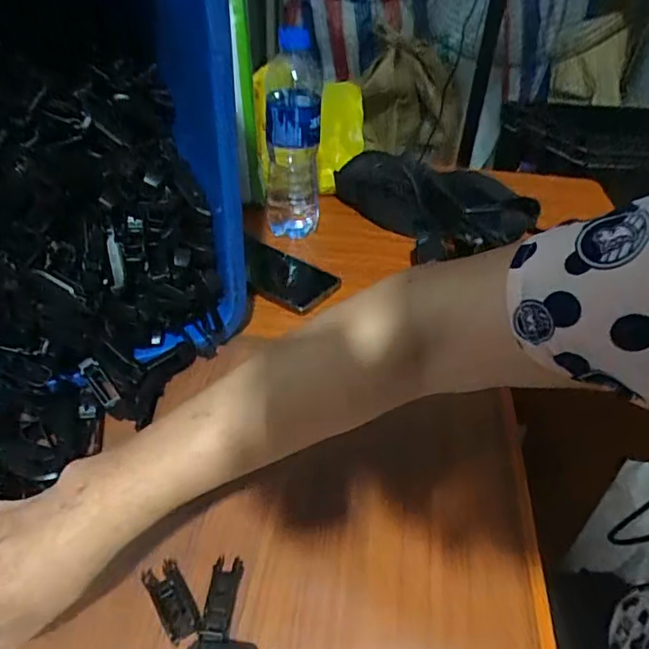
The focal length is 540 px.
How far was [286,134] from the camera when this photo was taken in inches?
24.29

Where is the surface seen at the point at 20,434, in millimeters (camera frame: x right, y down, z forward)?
(-232, 84, 410)

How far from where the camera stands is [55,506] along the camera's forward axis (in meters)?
0.268

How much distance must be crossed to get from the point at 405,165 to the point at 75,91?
1.556ft

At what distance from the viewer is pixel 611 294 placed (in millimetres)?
230

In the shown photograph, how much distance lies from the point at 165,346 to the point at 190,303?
1.79 inches

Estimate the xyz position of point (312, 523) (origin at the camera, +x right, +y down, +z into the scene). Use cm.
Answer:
(-0.8, 13.6, 36.7)

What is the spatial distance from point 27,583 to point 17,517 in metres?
0.034

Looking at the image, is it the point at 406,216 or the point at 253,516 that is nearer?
the point at 253,516

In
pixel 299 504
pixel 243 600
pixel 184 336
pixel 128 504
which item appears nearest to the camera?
pixel 128 504

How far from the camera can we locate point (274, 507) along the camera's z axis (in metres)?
0.371

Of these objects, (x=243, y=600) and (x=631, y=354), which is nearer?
(x=631, y=354)

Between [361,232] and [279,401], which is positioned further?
[361,232]

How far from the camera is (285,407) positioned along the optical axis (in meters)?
0.286

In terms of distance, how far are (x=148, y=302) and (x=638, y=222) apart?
37.9 cm

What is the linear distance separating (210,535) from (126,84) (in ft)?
1.272

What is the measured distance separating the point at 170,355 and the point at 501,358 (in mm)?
288

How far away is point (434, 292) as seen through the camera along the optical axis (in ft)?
0.962

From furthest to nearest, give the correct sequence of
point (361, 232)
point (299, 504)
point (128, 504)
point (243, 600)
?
point (361, 232) > point (299, 504) > point (243, 600) > point (128, 504)

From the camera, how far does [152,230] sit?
464 millimetres

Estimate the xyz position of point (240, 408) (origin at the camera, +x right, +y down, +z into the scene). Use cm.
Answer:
(-4.4, 4.4, 28.2)

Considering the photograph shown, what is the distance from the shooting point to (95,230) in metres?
0.446

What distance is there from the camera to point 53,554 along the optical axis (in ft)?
0.850
